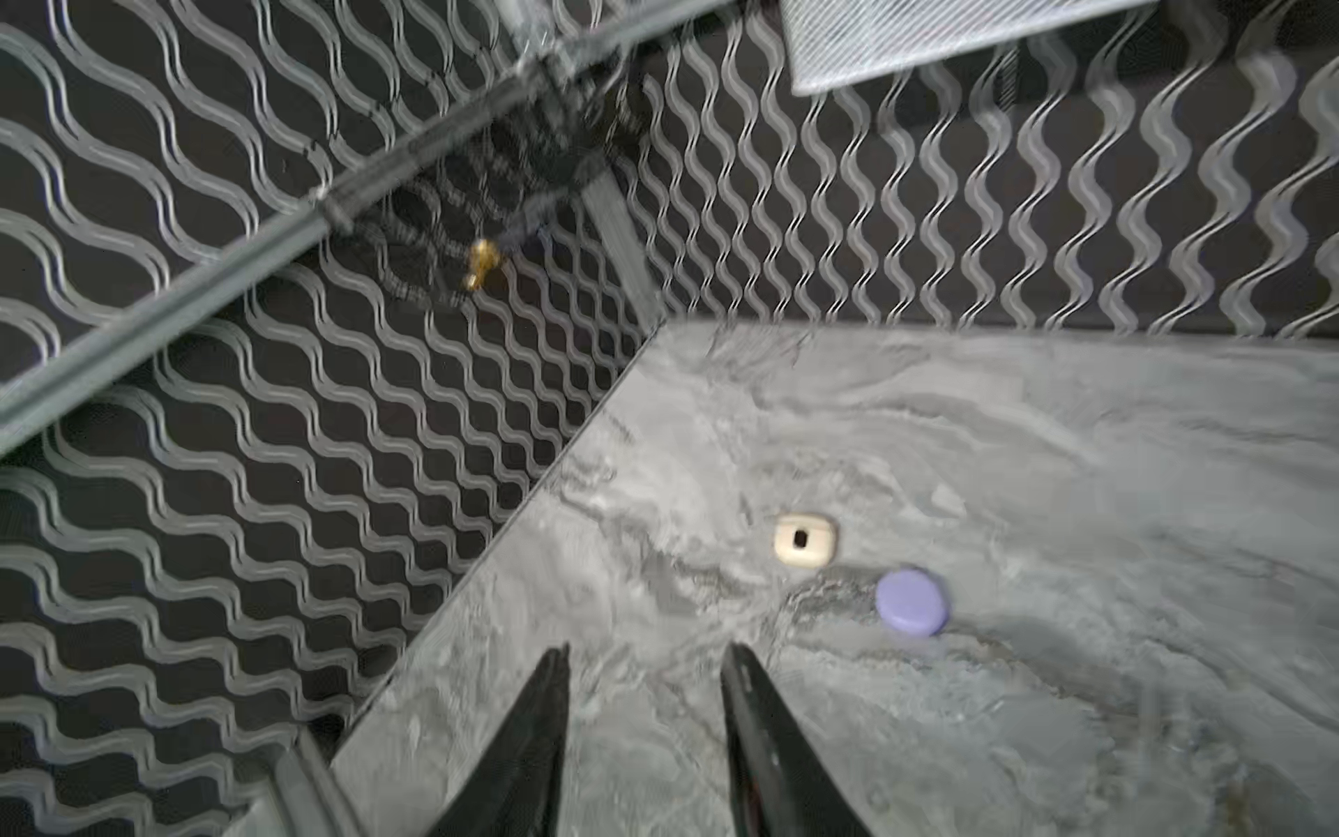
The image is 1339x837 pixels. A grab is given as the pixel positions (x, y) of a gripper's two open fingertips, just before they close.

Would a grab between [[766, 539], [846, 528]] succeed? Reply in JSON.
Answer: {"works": true}

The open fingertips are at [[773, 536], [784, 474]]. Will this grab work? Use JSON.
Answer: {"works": false, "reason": "finger_hits_object"}

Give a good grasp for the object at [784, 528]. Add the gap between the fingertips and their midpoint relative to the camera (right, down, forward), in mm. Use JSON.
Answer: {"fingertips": [[768, 544], [847, 550]], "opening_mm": 72, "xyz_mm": [152, 124, 442]}

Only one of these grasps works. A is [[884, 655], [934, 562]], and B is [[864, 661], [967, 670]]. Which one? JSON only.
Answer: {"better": "A", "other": "misses"}

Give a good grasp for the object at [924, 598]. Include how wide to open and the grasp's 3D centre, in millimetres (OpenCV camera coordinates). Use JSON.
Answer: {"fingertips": [[863, 603], [960, 614]], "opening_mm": 68, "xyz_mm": [212, 152, 375]}

